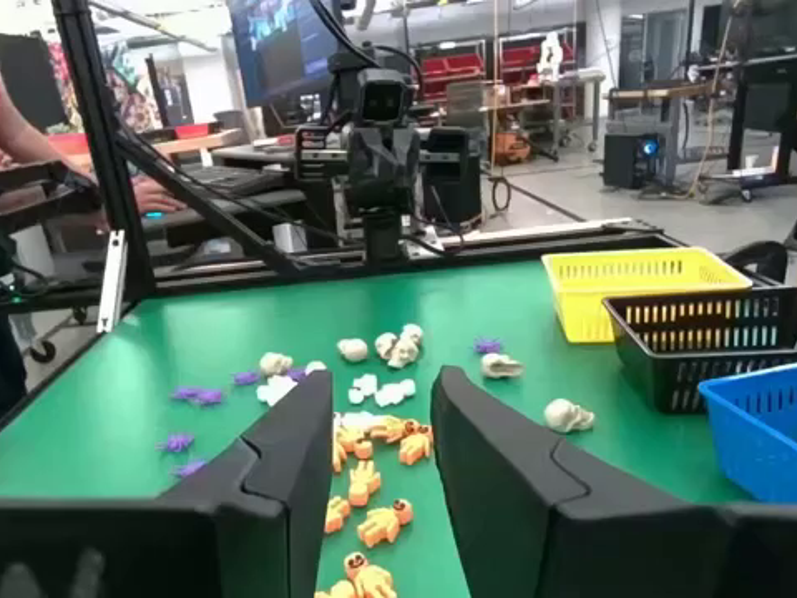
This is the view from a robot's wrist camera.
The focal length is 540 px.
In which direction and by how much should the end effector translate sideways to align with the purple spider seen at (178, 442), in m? 0.146 m to the left to line up with the purple spider seen at (178, 442).
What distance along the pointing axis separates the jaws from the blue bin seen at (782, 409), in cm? About 20.8 cm.
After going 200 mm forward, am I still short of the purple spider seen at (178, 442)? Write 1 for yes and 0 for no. 1
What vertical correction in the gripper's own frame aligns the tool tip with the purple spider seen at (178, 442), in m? For the arm to point straight at the purple spider seen at (178, 442), its up/down shift in the gripper's frame is 0.224 m down.
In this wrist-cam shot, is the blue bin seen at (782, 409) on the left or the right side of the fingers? Confirmed: right.
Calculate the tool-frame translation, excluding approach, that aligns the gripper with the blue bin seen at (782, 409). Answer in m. To center the blue bin seen at (782, 409) on the tool axis, the gripper moves 0.285 m to the right and 0.134 m down.
